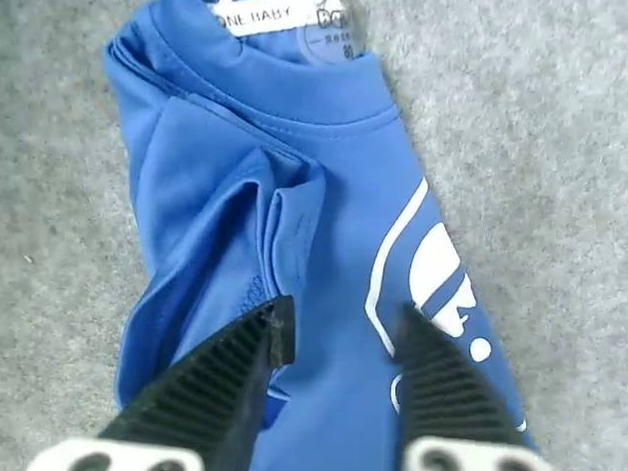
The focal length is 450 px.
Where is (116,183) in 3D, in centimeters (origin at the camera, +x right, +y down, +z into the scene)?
(-7.6, -2.0, 17.7)

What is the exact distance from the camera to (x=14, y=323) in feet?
0.61

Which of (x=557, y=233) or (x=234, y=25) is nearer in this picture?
(x=234, y=25)

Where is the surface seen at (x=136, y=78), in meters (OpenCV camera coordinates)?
(-0.061, -0.054, 0.157)

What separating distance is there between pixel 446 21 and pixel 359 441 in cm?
18.3

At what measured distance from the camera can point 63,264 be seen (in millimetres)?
183

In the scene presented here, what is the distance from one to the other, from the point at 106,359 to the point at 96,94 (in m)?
0.11

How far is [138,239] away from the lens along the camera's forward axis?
0.18 m

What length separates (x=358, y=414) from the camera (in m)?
0.20

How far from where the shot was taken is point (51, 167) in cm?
17.3

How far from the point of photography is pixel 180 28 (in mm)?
159

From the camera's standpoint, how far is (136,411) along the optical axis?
84 mm

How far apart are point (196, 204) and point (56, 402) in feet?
0.37

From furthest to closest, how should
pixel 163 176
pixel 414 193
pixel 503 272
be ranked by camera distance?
pixel 503 272 → pixel 414 193 → pixel 163 176

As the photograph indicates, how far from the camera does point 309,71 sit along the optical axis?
164 mm

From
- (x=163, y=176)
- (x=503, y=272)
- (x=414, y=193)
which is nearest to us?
(x=163, y=176)

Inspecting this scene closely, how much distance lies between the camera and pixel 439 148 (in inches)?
7.44

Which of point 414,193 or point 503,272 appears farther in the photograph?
point 503,272

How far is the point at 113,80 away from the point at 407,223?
123 millimetres

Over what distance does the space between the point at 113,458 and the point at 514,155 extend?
0.18 meters

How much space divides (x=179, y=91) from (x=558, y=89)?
154 mm

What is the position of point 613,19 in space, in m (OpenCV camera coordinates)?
(0.125, -0.090, 0.184)
